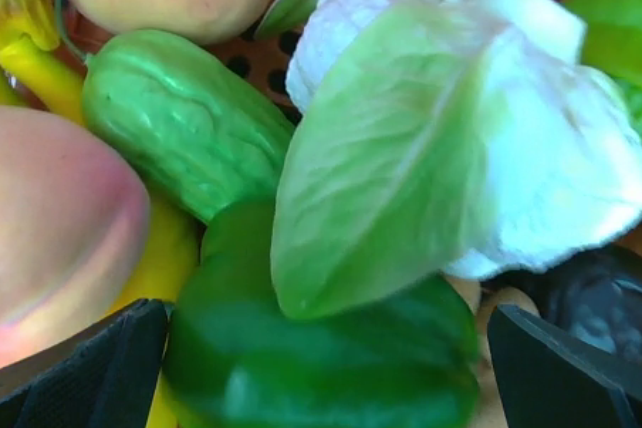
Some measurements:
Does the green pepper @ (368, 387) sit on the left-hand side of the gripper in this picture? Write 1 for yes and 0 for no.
0
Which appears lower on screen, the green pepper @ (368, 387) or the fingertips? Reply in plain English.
In the picture, the green pepper @ (368, 387) appears lower than the fingertips.
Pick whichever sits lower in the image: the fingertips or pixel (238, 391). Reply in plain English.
In the image, pixel (238, 391) appears lower than the fingertips.
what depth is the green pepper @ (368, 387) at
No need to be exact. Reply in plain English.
The green pepper @ (368, 387) appears at a camera distance of 136mm.
